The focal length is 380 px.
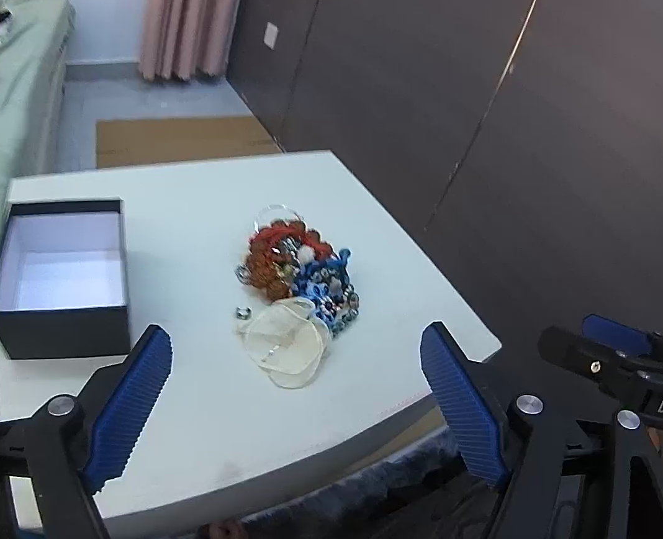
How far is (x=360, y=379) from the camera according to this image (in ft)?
1.02

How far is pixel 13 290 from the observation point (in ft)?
0.74

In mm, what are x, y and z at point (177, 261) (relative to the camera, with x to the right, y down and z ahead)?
(-141, -5, 333)

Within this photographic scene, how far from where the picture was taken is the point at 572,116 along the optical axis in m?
0.54

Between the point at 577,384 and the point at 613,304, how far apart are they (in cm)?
17.3

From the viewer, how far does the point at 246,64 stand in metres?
1.53

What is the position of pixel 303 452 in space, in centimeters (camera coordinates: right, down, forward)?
(-1.7, 13.0, 24.9)

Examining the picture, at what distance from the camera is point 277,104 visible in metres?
1.37

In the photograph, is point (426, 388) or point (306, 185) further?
point (306, 185)

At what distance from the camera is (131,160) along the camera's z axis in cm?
110.8

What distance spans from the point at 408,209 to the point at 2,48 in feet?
3.64

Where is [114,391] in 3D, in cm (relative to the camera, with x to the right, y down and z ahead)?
(-4.9, 3.0, 7.5)

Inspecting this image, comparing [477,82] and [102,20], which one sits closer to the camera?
[477,82]

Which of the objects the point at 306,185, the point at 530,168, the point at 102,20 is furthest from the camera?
the point at 102,20

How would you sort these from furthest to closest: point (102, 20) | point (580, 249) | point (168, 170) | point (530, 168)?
point (102, 20)
point (530, 168)
point (580, 249)
point (168, 170)

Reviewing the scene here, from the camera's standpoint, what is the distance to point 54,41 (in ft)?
2.37

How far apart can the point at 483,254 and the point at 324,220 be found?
47.0 cm

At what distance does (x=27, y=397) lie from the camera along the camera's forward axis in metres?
0.20

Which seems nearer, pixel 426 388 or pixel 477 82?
pixel 426 388

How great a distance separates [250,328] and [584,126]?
0.63 m

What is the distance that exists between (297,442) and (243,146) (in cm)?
128.2

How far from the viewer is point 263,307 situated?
1.092 feet

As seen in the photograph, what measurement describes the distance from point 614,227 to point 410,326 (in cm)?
45.6
